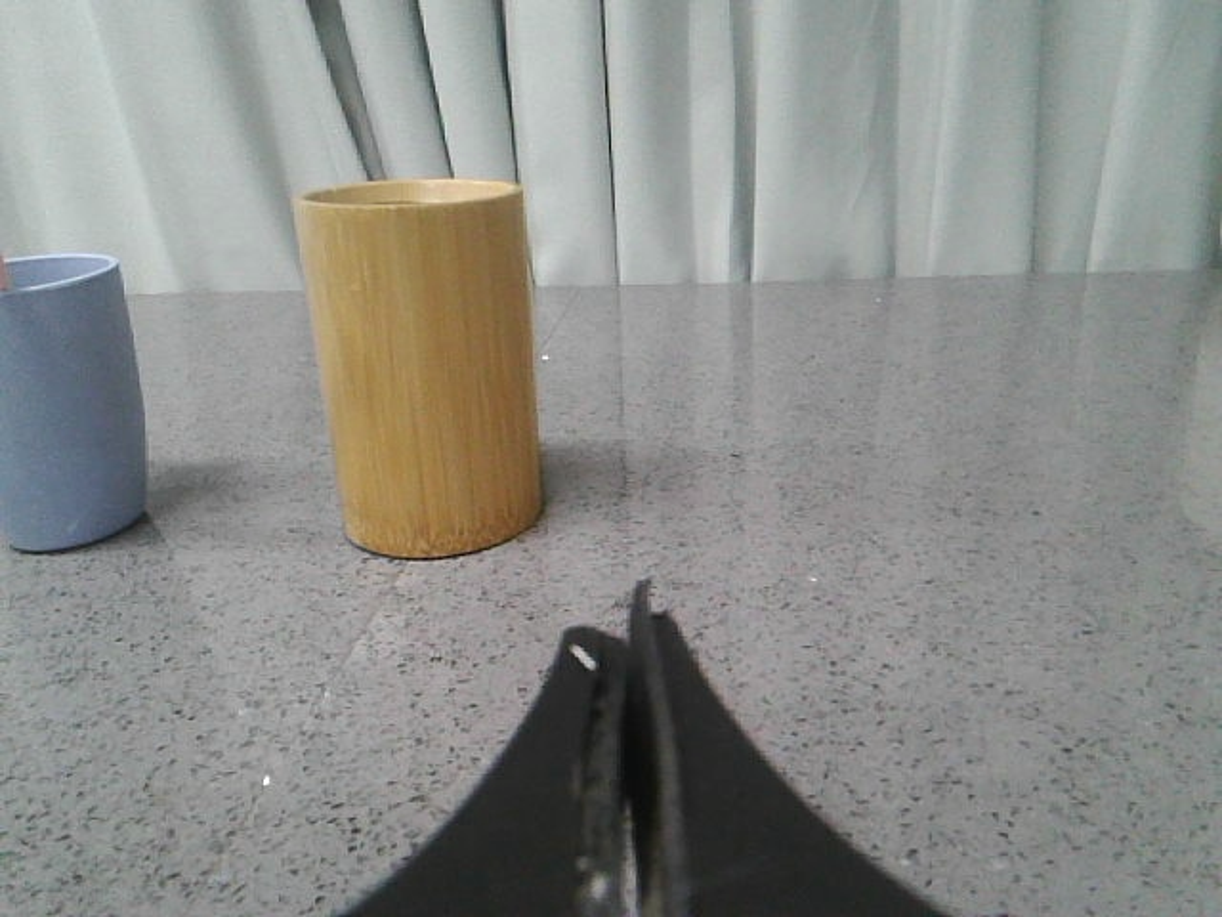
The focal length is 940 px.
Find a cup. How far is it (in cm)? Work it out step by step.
Position in the image: (73, 453)
Endpoints: (73, 255), (73, 545)
Apparent size = 545 − 255 = 290 px
Physical size ≈ 11.9 cm
Depth = focal length × physical size / apparent size = 940 × 11.9 / 290 = 38.6 cm
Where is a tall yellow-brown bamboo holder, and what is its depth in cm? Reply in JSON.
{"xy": [417, 276], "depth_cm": 31.4}
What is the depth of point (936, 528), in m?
0.358
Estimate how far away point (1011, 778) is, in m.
0.234
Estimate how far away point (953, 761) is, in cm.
24.1
